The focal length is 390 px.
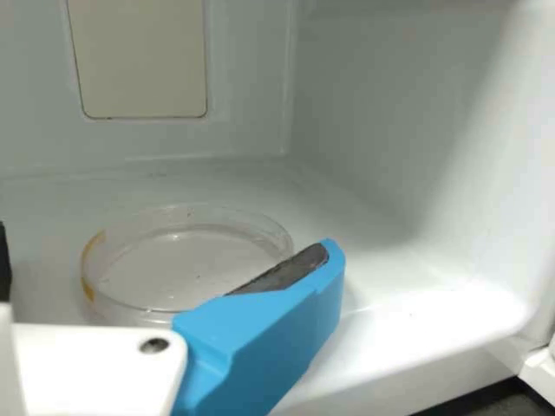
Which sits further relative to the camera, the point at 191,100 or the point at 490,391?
the point at 191,100

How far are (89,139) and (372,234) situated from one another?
0.259 metres

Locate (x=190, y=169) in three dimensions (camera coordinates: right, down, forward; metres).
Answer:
(-0.079, -0.035, 0.357)

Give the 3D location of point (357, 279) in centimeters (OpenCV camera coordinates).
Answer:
(4.1, 3.7, 20.1)

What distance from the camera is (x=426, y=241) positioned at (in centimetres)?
22.9

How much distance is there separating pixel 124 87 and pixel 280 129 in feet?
0.476

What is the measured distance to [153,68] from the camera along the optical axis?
335 mm

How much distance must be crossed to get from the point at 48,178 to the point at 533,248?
0.354m

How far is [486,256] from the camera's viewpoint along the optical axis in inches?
7.49

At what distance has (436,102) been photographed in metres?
0.215

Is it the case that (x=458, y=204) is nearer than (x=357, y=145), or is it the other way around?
(x=458, y=204)

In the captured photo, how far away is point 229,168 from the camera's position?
36.2 centimetres

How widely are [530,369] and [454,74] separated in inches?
5.79

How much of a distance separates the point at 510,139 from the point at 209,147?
0.866 ft

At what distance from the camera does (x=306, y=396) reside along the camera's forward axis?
137 mm

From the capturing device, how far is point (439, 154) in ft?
0.706

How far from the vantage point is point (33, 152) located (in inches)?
13.40

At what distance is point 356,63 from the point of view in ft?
0.934

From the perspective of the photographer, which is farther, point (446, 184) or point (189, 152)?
point (189, 152)

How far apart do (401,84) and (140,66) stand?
0.711 ft

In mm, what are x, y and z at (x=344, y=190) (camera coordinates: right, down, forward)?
(54, -14, 312)
